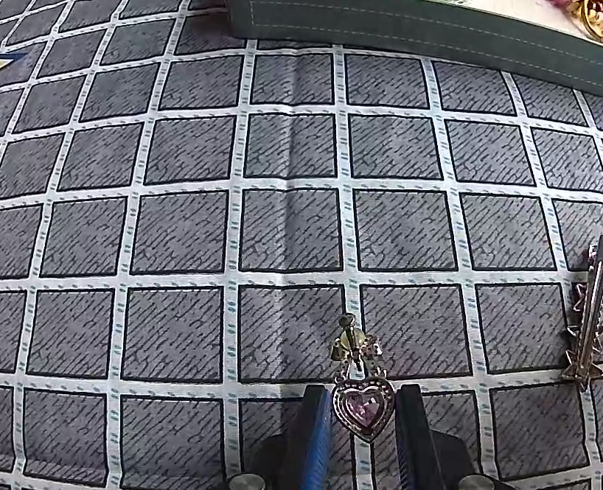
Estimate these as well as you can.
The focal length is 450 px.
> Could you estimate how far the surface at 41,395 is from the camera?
5.6 inches
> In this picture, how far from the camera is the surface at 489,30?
7.2 inches
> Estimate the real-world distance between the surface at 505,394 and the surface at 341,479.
2.5 inches
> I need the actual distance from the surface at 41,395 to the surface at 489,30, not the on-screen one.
9.6 inches
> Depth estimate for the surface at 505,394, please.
5.5 inches
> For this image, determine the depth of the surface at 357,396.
4.9 inches
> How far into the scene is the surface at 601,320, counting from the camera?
5.9 inches
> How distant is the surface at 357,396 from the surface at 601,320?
4.2 inches
